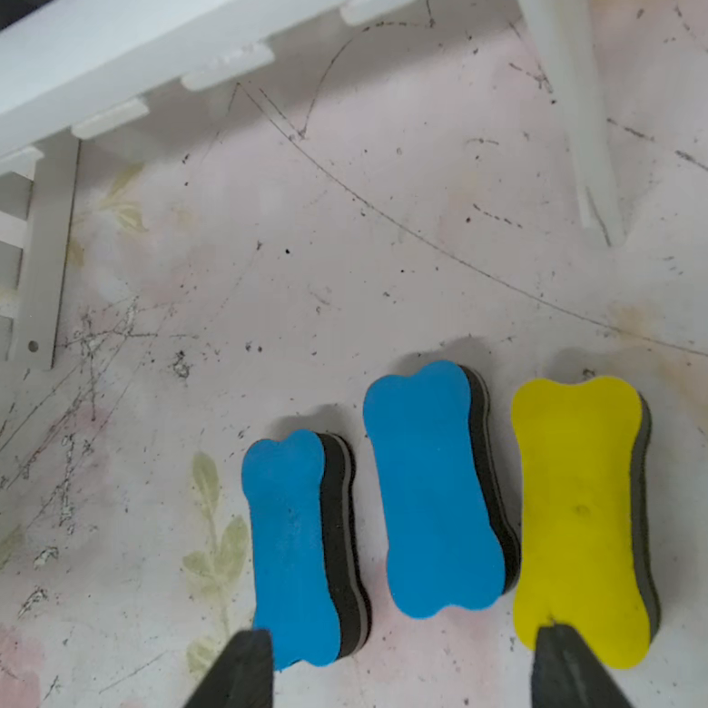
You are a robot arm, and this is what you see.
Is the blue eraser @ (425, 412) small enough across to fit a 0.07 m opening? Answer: Yes
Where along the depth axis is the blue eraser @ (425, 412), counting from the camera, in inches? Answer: 7.8 in
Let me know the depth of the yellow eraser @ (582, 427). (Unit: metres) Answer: 0.174 m
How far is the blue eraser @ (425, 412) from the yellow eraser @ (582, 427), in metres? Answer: 0.050 m
